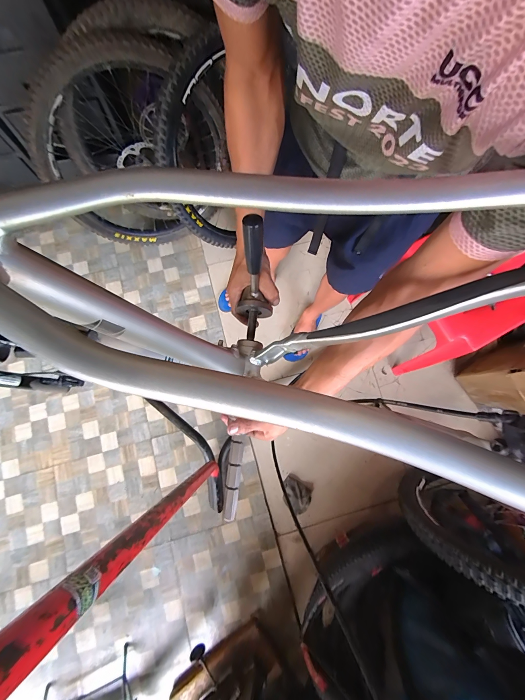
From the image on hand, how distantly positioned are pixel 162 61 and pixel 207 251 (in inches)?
24.88

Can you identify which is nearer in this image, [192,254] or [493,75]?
[493,75]

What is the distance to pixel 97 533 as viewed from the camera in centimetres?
108.7

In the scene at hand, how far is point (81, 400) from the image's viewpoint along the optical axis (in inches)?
46.72

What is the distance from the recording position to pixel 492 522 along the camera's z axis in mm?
907

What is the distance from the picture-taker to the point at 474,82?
18.5 centimetres

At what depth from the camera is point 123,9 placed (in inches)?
29.09

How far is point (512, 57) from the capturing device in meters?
0.16

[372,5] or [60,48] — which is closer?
[372,5]

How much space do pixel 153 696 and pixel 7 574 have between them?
0.68 metres

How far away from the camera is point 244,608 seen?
1.05 metres

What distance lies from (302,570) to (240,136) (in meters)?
1.34

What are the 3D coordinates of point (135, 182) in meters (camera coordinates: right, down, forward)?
(-0.070, -0.093, 0.157)

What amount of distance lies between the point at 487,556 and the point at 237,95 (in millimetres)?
1070

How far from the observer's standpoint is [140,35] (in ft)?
2.52

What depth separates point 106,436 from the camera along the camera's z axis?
1169 mm

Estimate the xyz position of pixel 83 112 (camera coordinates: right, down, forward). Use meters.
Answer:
(-0.571, -0.759, 0.908)

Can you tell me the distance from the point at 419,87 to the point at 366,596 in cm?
114.1

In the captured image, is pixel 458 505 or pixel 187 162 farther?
pixel 187 162

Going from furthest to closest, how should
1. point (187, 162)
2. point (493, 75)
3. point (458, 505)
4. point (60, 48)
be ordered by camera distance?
1. point (187, 162)
2. point (458, 505)
3. point (60, 48)
4. point (493, 75)

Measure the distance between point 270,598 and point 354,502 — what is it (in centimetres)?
47.3

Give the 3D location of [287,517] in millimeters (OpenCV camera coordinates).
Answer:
(97, 660, 1119)

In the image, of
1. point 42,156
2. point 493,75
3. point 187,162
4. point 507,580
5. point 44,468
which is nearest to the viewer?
point 493,75
